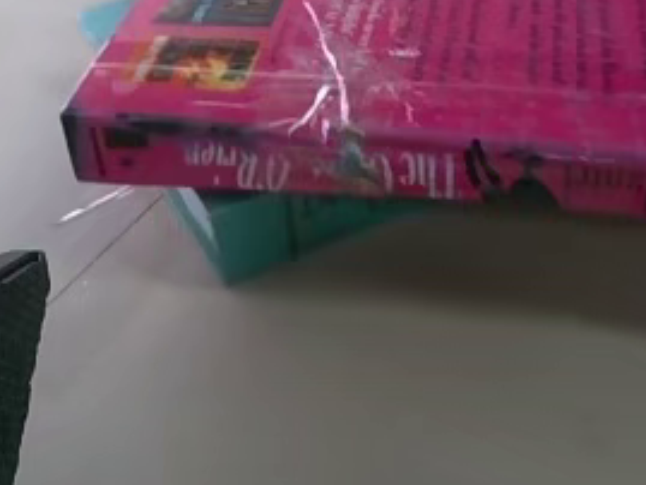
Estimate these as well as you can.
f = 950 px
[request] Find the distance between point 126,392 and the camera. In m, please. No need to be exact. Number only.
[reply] 0.28
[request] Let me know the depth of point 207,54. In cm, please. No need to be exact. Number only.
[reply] 30
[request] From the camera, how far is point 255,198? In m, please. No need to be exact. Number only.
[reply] 0.29
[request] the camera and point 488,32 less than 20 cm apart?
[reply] No
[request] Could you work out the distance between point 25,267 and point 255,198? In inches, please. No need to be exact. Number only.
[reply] 8
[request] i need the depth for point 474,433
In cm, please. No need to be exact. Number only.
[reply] 26
